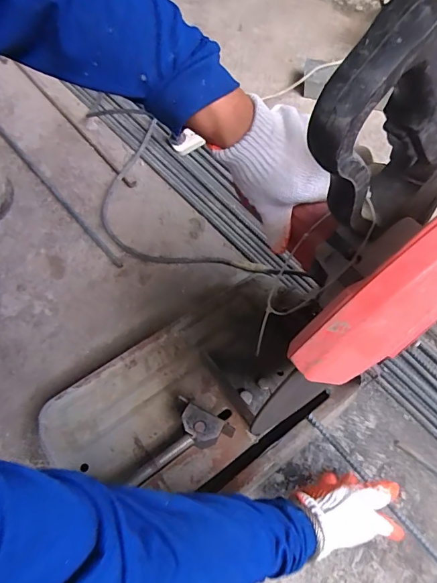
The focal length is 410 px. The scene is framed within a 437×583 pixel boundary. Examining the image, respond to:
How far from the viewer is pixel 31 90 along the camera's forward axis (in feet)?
3.37

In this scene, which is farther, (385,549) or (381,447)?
(381,447)

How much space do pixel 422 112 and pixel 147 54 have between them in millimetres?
202

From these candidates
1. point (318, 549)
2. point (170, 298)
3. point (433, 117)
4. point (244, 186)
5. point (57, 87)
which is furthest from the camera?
point (57, 87)

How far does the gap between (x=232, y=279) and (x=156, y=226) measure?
19.6cm

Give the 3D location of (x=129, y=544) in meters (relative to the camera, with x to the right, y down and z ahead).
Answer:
(-0.063, 0.178, 0.289)

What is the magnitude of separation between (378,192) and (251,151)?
0.382 ft

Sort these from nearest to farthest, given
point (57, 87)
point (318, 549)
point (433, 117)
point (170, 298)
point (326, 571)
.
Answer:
point (433, 117), point (318, 549), point (326, 571), point (170, 298), point (57, 87)

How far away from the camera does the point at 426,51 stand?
0.20 metres

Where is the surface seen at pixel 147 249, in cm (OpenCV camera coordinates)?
(-13.9, -8.2, 80.5)

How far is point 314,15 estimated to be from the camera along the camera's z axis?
1.32 meters

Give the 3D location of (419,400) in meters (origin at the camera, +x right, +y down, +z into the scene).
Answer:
(0.329, 0.178, 0.671)

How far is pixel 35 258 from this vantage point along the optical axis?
77.4 cm

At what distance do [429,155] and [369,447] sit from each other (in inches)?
19.01

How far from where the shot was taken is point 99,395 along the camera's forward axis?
0.58 metres

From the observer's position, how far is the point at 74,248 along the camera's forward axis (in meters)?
0.79

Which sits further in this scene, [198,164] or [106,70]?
[198,164]

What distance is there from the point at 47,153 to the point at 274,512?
85.6cm

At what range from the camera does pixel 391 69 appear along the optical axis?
194 millimetres

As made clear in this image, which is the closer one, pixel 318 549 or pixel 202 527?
pixel 202 527

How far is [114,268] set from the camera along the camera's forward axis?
30.45 inches

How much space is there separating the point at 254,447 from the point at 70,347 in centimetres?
34.4

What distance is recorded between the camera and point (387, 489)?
19.02 inches
